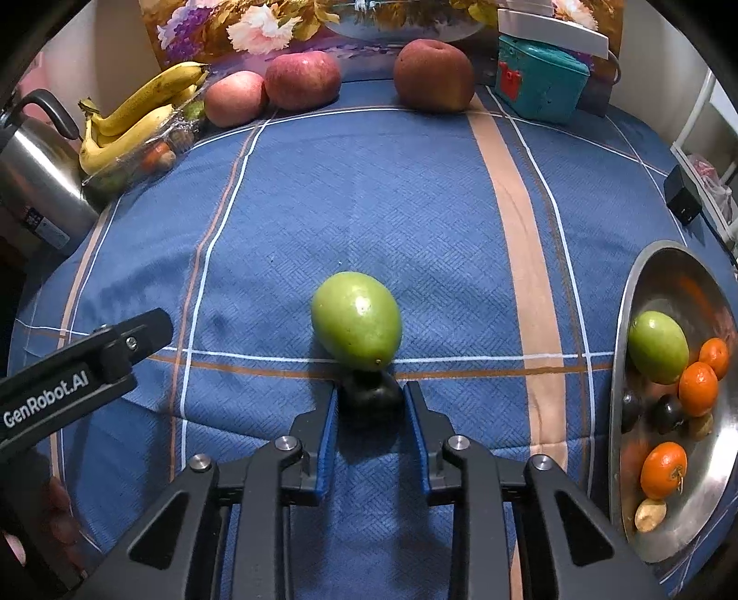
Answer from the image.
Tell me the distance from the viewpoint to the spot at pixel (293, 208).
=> around 17.4 centimetres
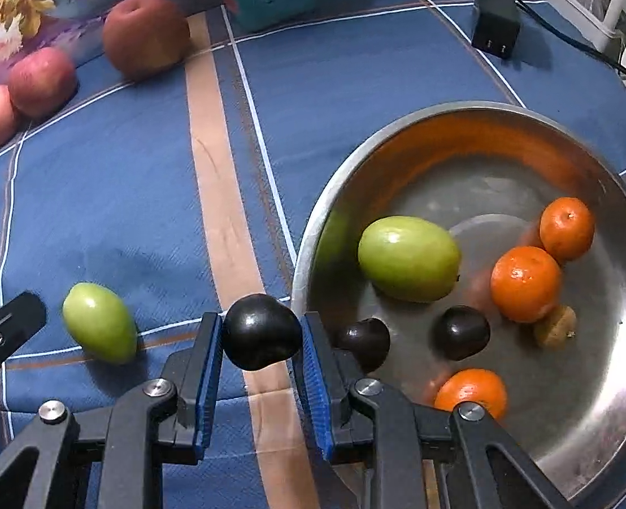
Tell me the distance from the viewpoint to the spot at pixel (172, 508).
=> around 14.5 centimetres
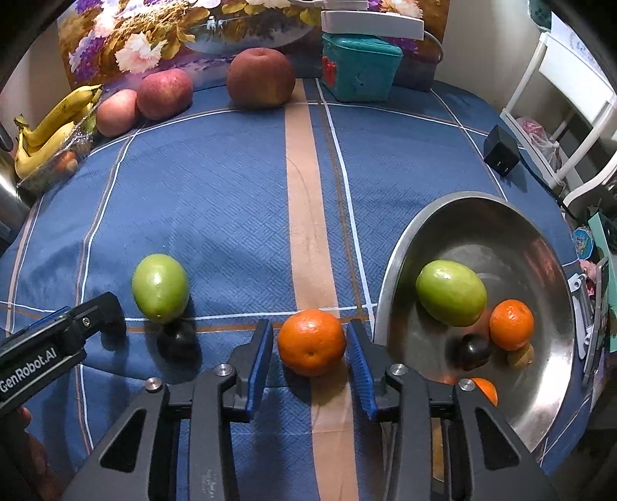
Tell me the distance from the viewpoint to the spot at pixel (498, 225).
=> around 15.8 centimetres
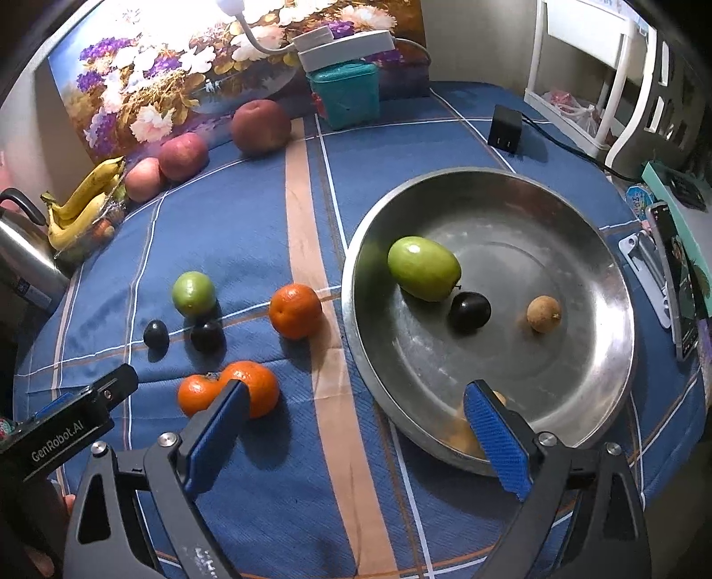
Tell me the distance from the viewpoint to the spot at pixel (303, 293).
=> around 17.3 centimetres
